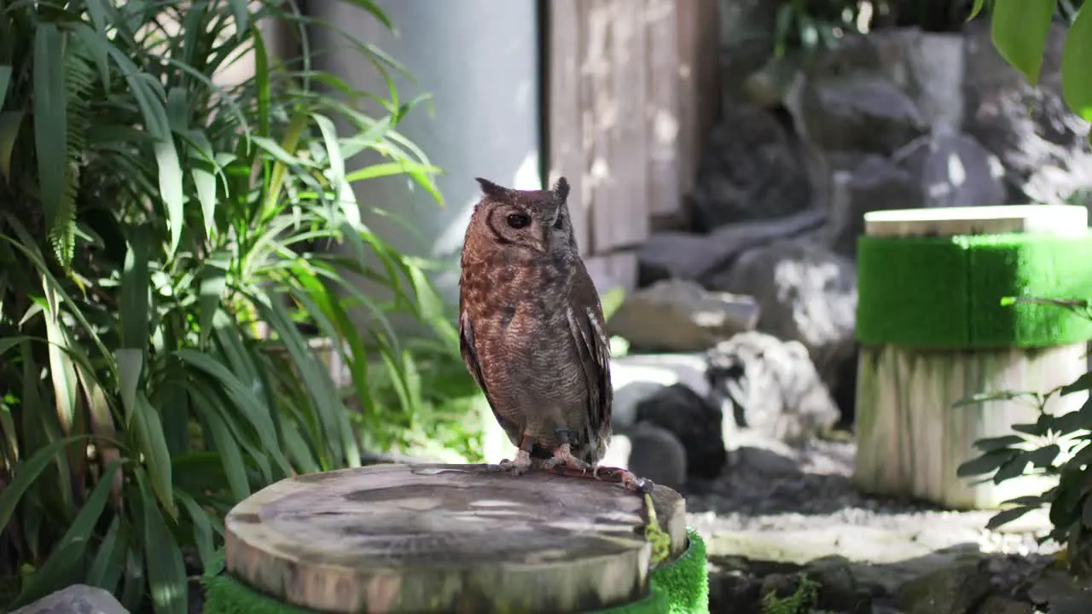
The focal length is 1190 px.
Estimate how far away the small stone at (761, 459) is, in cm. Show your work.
Edges: (731, 456), (800, 468)
Actual size: about 28.3 cm
Size in pixels = sqrt((800 - 731)^2 + (468 - 456)^2) = 70 px
Distance = focal length * actual size / size in pixels = 1190 * 28.3 / 70 = 481.1 cm
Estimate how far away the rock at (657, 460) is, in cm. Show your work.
Edges: (637, 423), (682, 488)
Actual size: about 29.2 cm
Size in pixels = sqrt((682 - 637)^2 + (488 - 423)^2) = 79 px
Distance = focal length * actual size / size in pixels = 1190 * 29.2 / 79 = 439.8 cm
